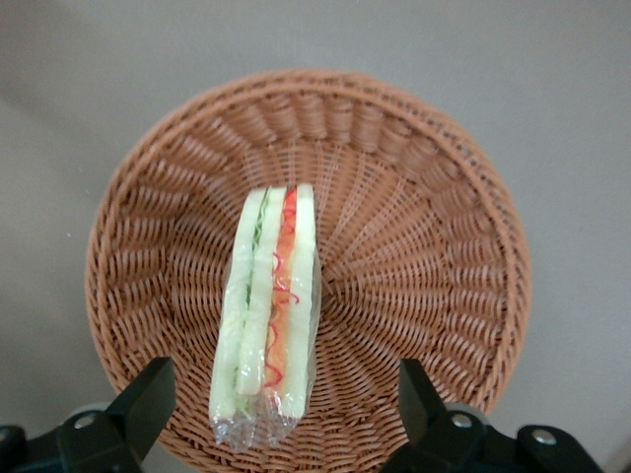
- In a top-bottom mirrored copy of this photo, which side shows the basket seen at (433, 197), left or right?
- right
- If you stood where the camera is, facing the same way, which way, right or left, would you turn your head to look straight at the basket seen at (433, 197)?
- right
